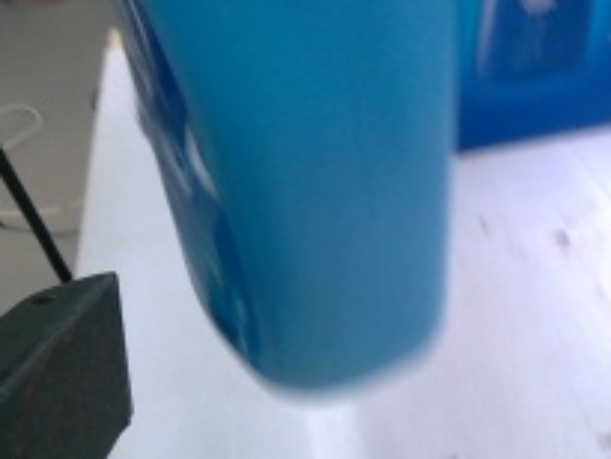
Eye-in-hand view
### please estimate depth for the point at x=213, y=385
Roughly 29.5 cm.

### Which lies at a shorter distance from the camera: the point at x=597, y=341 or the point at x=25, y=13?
The point at x=597, y=341.

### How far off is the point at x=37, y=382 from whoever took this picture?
Roughly 7.3 cm.

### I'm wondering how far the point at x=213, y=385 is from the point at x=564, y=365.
Roughly 15.9 cm.

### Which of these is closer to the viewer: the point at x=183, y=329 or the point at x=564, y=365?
The point at x=564, y=365.

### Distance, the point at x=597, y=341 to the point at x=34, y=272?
Roughly 129.8 cm.

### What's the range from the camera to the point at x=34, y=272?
Roughly 138.3 cm.

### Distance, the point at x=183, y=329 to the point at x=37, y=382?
Roughly 25.2 cm.

